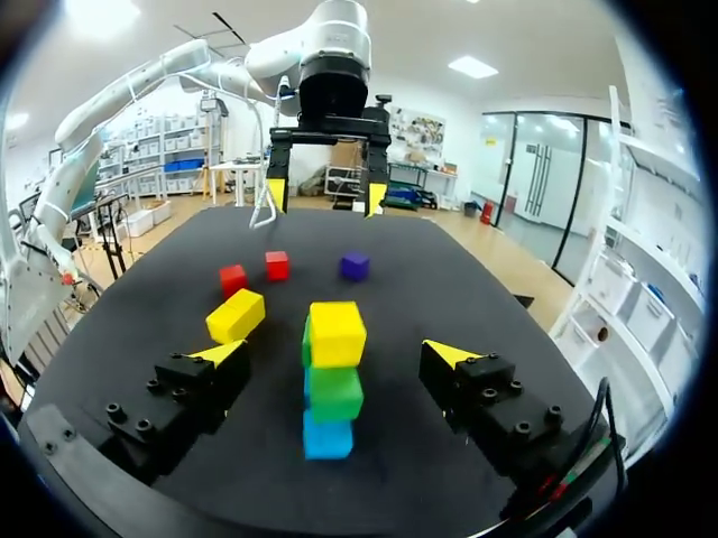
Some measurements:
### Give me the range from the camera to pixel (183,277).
1.0 feet

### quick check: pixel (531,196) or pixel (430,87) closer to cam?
pixel (531,196)

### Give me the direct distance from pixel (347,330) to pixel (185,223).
1.8 feet

